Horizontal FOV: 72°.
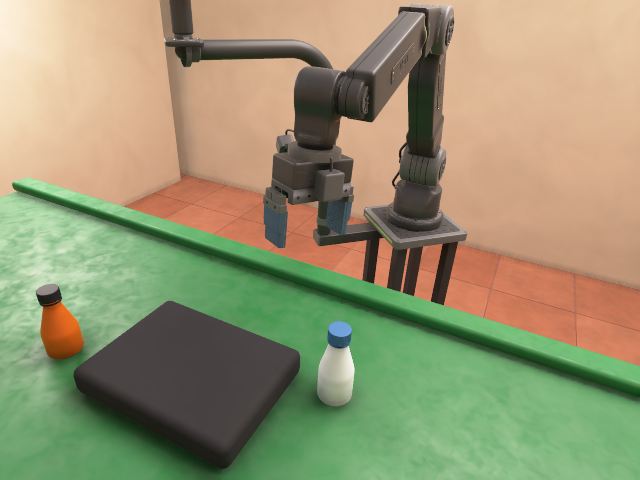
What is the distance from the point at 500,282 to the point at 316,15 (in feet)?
6.245

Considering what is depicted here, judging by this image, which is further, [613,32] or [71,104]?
[71,104]

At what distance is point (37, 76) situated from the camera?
2.364m

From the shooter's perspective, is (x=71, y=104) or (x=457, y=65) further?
(x=71, y=104)

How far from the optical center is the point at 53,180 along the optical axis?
2.595 metres

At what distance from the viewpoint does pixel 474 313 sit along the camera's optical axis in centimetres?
222.6

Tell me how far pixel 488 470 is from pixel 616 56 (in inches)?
87.38

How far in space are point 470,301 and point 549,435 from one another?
169.0cm

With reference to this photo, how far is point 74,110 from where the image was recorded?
8.535 feet

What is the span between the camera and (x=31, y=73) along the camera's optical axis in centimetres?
233.3

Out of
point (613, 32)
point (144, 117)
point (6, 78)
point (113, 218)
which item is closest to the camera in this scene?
point (113, 218)

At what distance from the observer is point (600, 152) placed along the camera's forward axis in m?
2.280

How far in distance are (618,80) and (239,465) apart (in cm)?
241.9

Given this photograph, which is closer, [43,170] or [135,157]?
[43,170]

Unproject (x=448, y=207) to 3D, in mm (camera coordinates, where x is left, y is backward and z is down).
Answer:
(-812, -2777, -205)

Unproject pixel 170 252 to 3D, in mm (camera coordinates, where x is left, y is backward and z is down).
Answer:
(373, -1097, 31)

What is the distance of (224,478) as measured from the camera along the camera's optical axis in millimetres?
598

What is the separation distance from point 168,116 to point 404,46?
304.5cm

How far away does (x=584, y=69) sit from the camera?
7.091 ft

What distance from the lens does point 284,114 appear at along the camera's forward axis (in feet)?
9.913

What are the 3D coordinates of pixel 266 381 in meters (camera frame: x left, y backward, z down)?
(0.083, -0.682, 0.220)

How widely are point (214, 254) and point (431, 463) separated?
2.215 feet

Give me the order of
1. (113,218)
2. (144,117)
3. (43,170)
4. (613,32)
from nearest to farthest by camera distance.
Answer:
(113,218) < (613,32) < (43,170) < (144,117)
